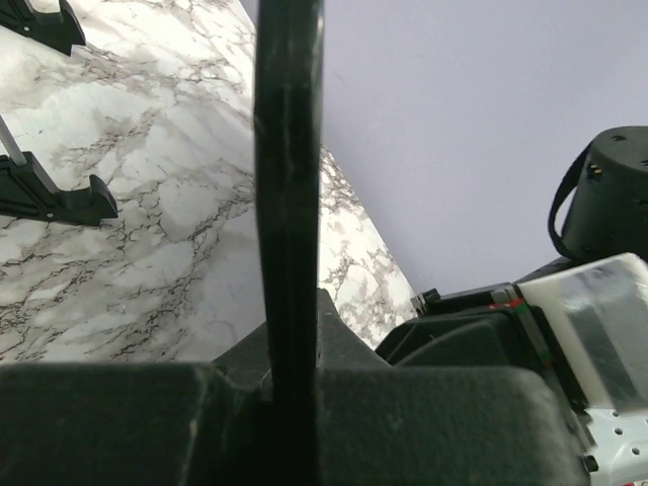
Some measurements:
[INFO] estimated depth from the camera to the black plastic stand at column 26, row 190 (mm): 200
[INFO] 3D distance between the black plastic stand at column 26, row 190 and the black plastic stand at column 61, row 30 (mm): 157
